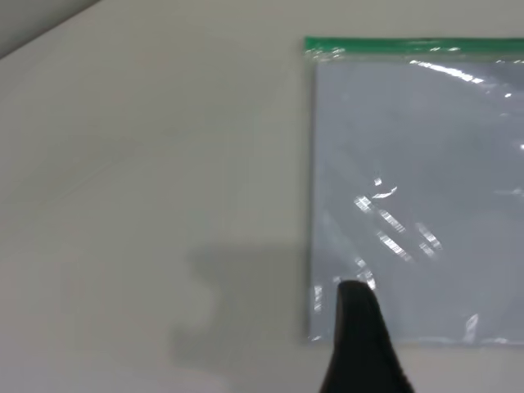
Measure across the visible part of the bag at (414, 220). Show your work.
True size ≈ 23.7 cm
Edge pixels: (414, 38), (414, 342)
Apparent size = 342 - 38 = 304 px
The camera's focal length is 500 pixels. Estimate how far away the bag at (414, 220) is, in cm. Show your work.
Depth = focal length · true size / apparent size = 500 · 23.7 / 304 = 39.0 cm
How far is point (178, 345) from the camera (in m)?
0.378
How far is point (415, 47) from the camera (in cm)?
40.4
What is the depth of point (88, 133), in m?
0.407
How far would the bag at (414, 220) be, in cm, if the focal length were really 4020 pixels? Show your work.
Depth = focal length · true size / apparent size = 4020 · 23.7 / 304 = 313.4 cm
